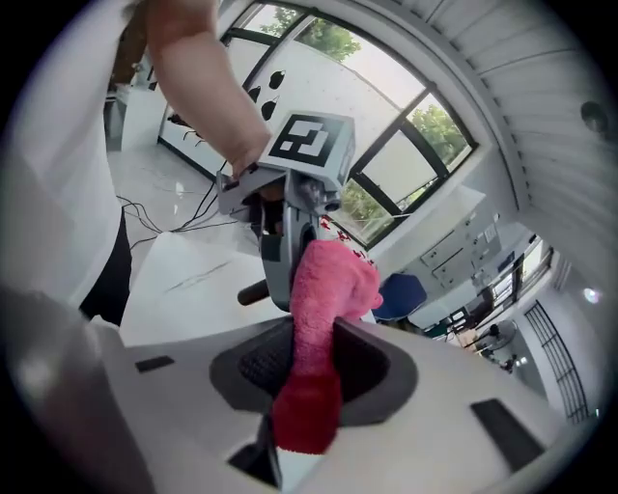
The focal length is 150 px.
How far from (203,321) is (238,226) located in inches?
60.44

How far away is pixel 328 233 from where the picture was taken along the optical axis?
58.41 inches

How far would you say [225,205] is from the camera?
0.14m

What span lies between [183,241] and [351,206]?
6.157ft

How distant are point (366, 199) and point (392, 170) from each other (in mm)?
487

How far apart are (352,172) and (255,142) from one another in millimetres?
1682

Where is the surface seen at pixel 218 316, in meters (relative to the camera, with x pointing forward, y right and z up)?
(0.231, -0.184, -0.138)

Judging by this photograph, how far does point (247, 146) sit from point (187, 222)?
1.56m

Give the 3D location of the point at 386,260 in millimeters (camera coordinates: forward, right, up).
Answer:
(1621, 846, -182)

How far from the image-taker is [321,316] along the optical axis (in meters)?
0.09

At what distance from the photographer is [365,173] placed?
5.248 ft

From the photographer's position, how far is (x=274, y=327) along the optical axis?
79mm

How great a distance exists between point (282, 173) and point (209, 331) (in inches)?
11.18

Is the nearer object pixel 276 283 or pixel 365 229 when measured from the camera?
pixel 276 283

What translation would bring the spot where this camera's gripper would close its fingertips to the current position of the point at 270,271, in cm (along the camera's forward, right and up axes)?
(1.8, -3.2, 2.9)

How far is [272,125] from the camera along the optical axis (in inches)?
56.77

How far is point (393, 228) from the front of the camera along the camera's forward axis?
1.85 m

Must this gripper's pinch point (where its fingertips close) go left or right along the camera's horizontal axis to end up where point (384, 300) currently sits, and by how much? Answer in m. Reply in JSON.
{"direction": "right", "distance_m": 0.715}

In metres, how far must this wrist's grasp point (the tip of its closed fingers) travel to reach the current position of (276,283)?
0.04

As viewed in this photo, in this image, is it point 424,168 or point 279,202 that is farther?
point 424,168

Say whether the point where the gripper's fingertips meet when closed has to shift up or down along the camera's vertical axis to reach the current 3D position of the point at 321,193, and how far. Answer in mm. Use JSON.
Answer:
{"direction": "up", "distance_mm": 103}

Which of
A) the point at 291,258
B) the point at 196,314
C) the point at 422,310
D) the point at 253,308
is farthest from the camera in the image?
the point at 422,310

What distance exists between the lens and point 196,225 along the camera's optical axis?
119.8 cm

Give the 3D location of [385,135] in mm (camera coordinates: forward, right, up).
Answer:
(1273, 766, 1189)

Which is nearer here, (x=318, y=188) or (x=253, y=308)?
(x=318, y=188)

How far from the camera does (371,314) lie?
52.9cm

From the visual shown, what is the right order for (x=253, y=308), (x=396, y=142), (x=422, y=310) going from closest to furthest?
1. (x=253, y=308)
2. (x=396, y=142)
3. (x=422, y=310)
